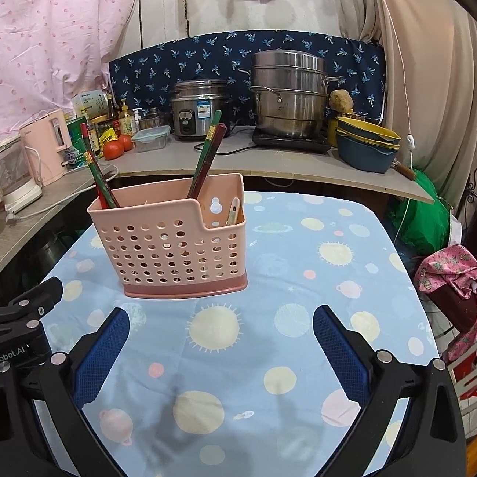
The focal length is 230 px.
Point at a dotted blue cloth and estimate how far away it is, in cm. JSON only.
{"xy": [180, 404], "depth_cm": 19.5}
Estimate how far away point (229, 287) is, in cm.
31.0
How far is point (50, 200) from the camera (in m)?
0.487
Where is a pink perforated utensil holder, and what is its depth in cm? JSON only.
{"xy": [168, 246], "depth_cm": 26.1}
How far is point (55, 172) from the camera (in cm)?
60.5
